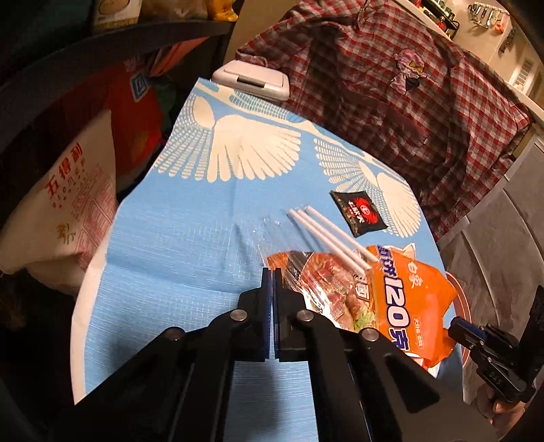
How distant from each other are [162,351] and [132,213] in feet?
0.41

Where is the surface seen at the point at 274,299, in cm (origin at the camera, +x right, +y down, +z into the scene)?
(0.1, 3.7, 9.6)

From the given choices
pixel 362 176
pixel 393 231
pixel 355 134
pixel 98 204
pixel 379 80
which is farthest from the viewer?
pixel 355 134

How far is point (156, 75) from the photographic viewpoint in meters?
0.29

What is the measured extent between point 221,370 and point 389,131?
27.14 inches

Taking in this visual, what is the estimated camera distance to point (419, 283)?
0.533 feet

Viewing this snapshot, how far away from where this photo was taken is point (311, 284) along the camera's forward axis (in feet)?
0.48

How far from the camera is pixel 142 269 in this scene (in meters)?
0.13

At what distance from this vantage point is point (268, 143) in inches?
10.90

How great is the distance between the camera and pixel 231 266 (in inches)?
6.19

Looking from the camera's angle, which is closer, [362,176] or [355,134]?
[362,176]

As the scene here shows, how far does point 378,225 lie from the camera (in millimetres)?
282

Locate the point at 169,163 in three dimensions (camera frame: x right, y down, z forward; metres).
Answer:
(-0.112, -0.064, 0.202)

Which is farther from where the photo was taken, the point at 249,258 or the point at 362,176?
the point at 362,176

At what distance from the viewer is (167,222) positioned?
0.15 m

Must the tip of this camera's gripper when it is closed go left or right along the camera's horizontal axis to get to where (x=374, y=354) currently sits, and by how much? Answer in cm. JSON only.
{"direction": "right", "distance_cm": 3.4}

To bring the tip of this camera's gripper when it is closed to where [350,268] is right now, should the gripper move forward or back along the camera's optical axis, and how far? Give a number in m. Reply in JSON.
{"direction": "forward", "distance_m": 0.028}

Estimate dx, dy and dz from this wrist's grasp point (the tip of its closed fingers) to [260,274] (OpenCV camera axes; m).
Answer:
(-0.010, 0.007, 0.032)

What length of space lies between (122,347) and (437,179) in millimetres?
733

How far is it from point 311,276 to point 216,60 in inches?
26.90

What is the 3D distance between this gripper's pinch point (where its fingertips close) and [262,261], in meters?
0.04

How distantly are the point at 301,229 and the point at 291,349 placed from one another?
0.14 meters

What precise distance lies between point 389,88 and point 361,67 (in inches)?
4.08

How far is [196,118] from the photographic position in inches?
9.75

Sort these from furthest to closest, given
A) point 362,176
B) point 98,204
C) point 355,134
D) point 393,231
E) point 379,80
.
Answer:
1. point 355,134
2. point 379,80
3. point 362,176
4. point 393,231
5. point 98,204

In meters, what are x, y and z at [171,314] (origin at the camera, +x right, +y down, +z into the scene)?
(-0.072, 0.066, 0.125)
